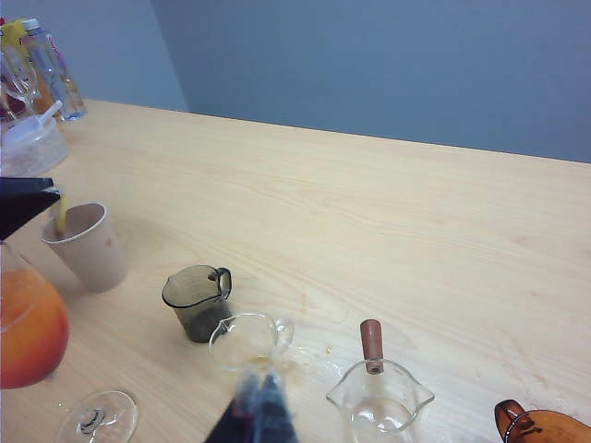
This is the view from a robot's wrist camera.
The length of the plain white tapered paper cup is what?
About 10.0 cm.
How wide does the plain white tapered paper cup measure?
About 6.7 cm.
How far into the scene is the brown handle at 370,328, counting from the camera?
About 36.6 cm.
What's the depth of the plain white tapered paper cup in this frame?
About 48.1 cm.
